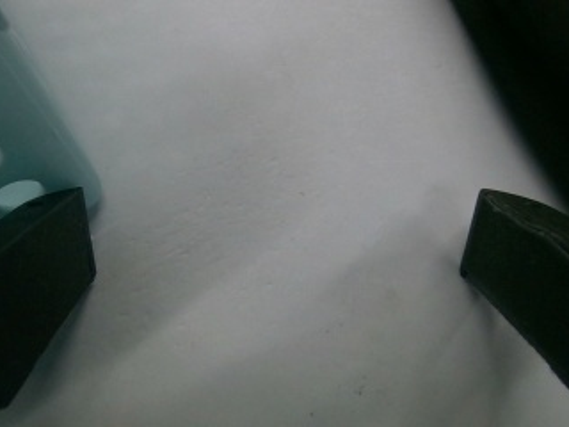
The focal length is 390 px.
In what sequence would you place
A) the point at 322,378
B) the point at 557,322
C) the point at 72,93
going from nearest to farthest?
the point at 557,322 < the point at 322,378 < the point at 72,93

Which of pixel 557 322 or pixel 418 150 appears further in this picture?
pixel 418 150

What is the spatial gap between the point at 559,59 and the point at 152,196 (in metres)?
0.13

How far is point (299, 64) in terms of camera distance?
0.12 m

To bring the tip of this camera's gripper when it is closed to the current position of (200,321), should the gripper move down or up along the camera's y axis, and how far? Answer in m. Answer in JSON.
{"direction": "down", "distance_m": 0.030}

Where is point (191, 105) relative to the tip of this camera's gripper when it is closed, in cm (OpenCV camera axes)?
(-2.4, -2.8, 0.7)

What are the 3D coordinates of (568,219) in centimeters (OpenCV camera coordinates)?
(5.0, 0.1, 7.2)

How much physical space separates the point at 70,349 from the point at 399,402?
0.08m

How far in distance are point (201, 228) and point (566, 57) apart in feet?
0.41

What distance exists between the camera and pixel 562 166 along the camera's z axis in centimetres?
11.8

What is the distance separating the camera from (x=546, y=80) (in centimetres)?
13.1

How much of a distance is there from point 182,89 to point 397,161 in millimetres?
68

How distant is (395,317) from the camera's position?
9.5cm

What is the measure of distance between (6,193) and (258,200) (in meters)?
0.06

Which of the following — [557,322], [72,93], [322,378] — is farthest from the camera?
[72,93]

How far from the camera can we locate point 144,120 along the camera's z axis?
11.1 cm

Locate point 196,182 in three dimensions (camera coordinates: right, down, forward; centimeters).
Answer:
(-2.4, -0.9, 10.5)

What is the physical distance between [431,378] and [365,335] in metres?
0.02

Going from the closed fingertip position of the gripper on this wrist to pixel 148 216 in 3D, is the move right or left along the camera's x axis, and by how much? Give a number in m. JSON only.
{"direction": "left", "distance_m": 0.032}

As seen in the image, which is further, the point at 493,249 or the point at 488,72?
the point at 488,72

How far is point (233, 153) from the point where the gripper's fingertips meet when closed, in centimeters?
1.6

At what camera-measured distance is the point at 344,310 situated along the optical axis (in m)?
0.10

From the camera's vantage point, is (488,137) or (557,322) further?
(488,137)

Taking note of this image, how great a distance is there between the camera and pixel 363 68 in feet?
0.41

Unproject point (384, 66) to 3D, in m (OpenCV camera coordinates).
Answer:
(0.032, -0.047, 0.128)

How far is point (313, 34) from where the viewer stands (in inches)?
5.14

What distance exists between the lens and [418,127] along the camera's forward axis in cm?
11.9
